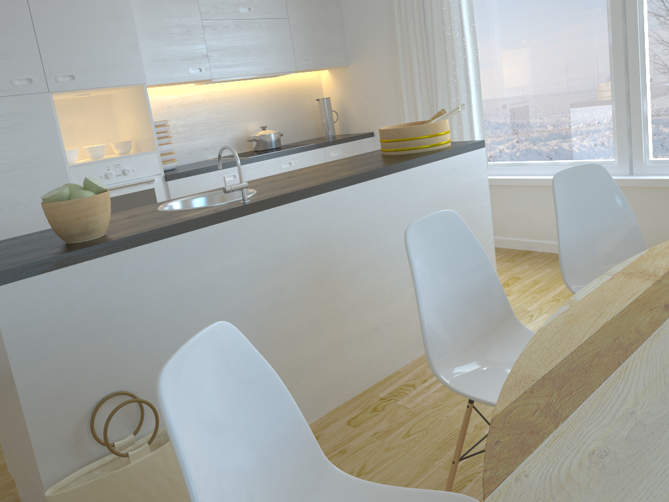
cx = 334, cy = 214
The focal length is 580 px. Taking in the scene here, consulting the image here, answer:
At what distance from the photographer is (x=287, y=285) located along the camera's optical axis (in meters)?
2.25

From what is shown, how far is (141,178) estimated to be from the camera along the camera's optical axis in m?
3.72

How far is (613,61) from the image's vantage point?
3563 mm

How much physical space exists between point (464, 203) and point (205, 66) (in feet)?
7.34

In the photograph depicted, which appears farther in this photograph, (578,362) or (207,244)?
(207,244)

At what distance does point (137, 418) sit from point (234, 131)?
326cm

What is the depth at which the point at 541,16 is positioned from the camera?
3.86 m

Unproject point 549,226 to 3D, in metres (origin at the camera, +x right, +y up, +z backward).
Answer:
(1.52, -0.08, -4.07)

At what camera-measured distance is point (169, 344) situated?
1928 mm

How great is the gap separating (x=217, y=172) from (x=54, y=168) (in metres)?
1.07

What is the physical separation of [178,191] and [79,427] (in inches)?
90.2

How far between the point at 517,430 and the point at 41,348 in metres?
1.35

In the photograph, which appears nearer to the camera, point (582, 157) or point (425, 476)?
point (425, 476)

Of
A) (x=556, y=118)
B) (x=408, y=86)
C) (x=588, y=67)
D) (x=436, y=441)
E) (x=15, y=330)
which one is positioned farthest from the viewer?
(x=408, y=86)

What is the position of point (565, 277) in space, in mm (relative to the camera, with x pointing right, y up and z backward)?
(832, -227, -2083)

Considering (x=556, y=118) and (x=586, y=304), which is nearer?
(x=586, y=304)

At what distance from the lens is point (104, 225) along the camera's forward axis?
1.86m

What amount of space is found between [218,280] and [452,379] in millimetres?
892

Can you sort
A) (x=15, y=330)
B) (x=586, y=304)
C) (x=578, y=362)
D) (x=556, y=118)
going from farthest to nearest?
(x=556, y=118)
(x=15, y=330)
(x=586, y=304)
(x=578, y=362)

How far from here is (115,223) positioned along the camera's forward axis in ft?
6.94

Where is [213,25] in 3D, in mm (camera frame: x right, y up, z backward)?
(-879, 1380, -4217)

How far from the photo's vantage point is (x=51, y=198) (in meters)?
1.78

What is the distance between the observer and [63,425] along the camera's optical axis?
1710 millimetres
